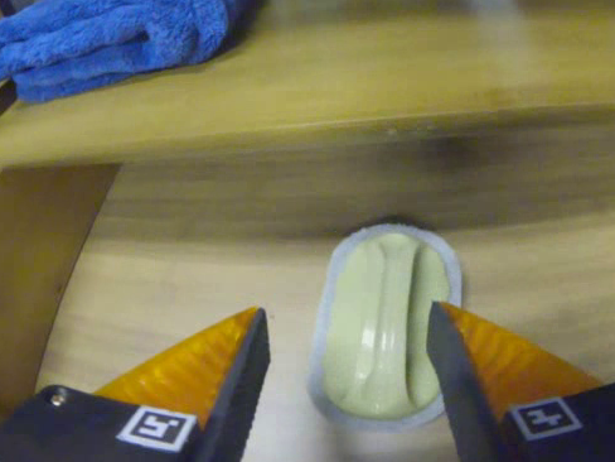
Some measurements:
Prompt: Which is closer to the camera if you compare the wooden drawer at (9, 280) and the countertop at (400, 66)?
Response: the countertop

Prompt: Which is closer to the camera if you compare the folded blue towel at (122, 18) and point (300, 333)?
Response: the folded blue towel at (122, 18)

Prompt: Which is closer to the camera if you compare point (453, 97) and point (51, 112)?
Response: point (453, 97)

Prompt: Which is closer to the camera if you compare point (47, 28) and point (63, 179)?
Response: point (47, 28)

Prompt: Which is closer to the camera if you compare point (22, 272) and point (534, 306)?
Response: point (534, 306)

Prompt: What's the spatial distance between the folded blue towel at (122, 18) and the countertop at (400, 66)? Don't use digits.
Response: fourteen centimetres

